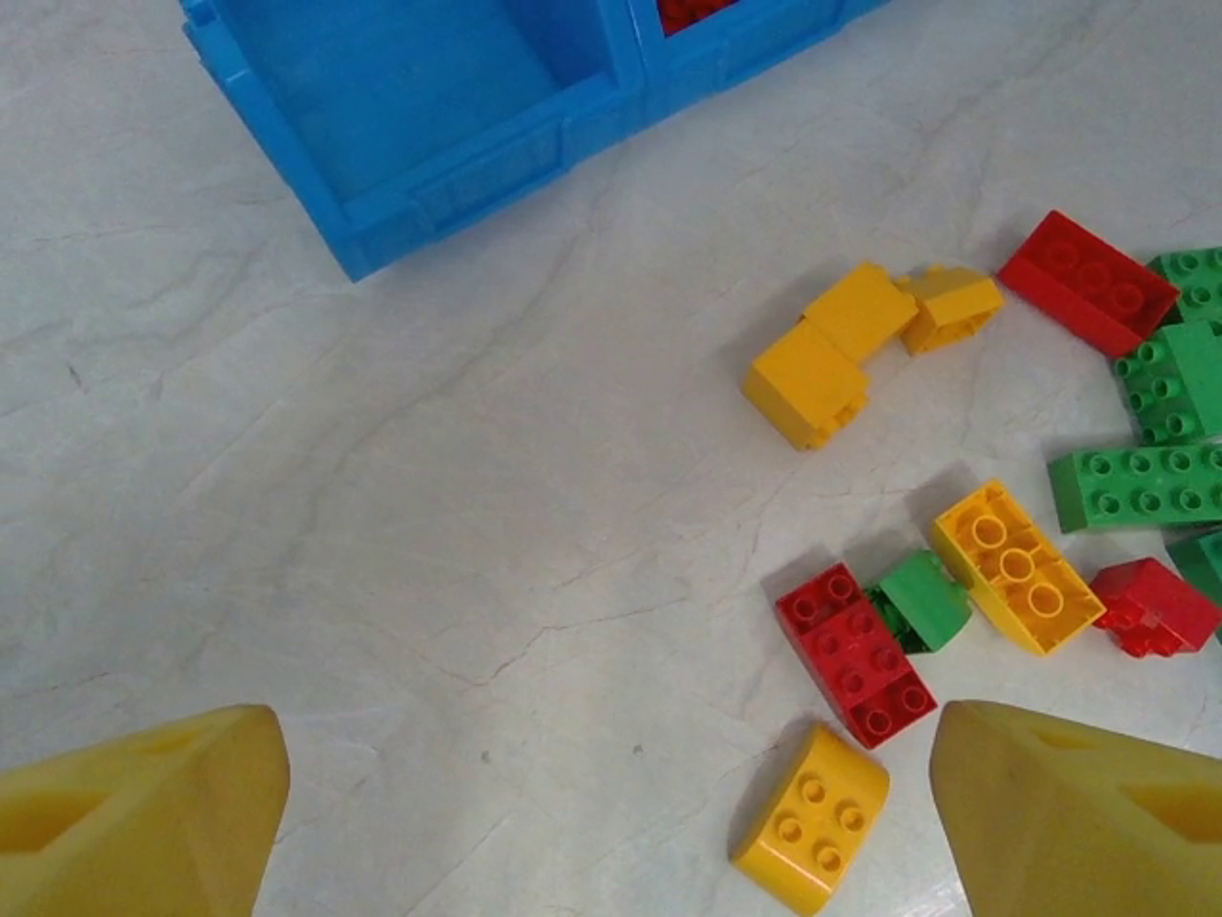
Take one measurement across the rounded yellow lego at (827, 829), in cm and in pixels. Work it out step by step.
True size ≈ 3.4 cm
Edges: (772, 795), (858, 848)
Apparent size = √((858 − 772)² + (848 − 795)²) = 101 px
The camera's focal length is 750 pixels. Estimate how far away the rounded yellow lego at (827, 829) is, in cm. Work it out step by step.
Distance = focal length × true size ÷ apparent size = 750 × 3.4 ÷ 101 = 25.2 cm
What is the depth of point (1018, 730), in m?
0.08
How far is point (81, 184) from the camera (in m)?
0.38
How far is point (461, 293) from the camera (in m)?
0.35
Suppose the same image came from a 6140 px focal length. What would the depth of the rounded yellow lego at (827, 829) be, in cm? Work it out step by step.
Distance = focal length × true size ÷ apparent size = 6140 × 3.4 ÷ 101 = 206.7 cm
